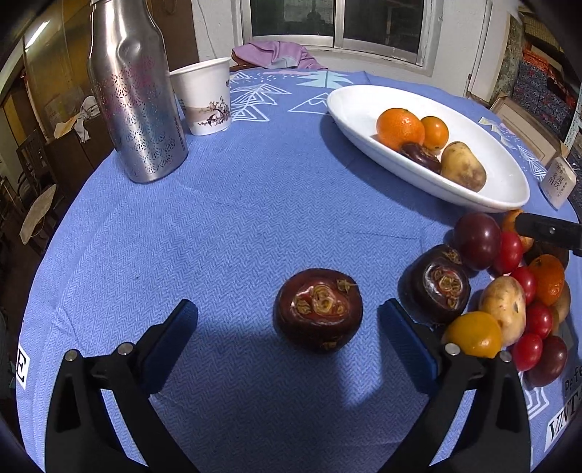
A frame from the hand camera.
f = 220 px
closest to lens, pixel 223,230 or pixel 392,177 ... pixel 223,230
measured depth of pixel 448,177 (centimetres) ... 13.7
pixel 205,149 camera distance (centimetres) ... 20.5
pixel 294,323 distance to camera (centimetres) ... 9.1
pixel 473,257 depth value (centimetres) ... 10.4
